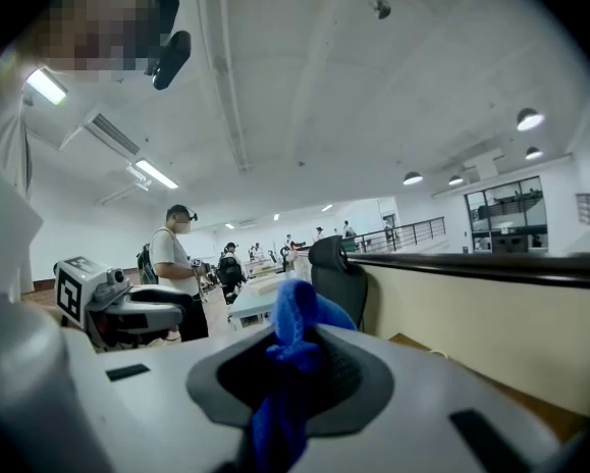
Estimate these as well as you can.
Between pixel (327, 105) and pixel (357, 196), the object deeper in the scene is pixel (357, 196).
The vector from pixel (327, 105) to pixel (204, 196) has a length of 3.40 m.
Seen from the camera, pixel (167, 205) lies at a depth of 3.39 m.
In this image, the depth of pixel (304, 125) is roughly 2.73 m.
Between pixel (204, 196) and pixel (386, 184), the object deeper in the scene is pixel (386, 184).
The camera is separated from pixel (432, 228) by 4.73 m.
